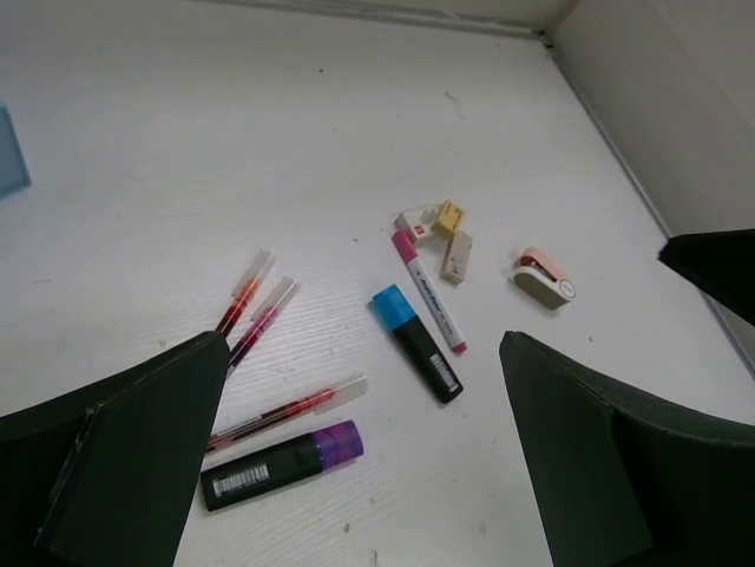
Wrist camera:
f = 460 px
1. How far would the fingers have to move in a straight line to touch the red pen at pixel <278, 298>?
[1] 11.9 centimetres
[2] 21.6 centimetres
[2]
